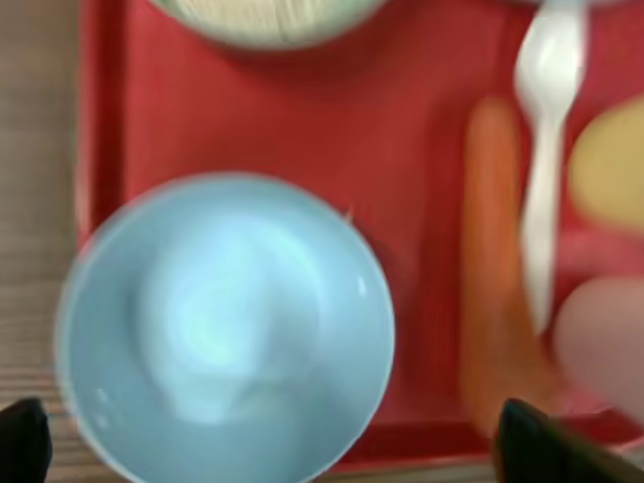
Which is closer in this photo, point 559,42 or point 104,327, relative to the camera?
point 104,327

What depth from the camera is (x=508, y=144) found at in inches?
9.19

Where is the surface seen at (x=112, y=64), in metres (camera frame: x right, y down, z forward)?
(-0.086, -0.073, 0.199)

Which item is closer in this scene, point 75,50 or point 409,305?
point 75,50

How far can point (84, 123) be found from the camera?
0.19 metres

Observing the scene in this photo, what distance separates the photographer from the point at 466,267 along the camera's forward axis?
0.772 feet

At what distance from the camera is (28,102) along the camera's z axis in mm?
198

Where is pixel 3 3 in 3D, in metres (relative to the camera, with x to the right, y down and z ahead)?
(-0.129, -0.097, 0.193)

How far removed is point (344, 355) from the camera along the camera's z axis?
21.1 centimetres

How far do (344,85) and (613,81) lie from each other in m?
0.14

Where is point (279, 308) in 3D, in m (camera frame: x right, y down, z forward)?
(-0.019, 0.030, 0.224)

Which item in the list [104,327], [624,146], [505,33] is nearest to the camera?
[104,327]

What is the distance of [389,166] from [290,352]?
0.10 meters

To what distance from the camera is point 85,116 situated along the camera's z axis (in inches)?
7.42

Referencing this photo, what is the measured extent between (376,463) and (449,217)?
0.391 ft

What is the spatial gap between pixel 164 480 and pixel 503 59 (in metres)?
0.24

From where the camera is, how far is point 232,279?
218mm

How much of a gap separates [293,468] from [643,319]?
0.502ft

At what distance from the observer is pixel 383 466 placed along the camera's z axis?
0.758 ft

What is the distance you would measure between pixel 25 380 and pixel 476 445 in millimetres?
206

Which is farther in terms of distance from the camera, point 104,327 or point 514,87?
point 514,87

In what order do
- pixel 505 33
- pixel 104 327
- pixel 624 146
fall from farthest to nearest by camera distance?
pixel 505 33, pixel 624 146, pixel 104 327

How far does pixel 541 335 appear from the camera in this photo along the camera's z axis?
25.8cm
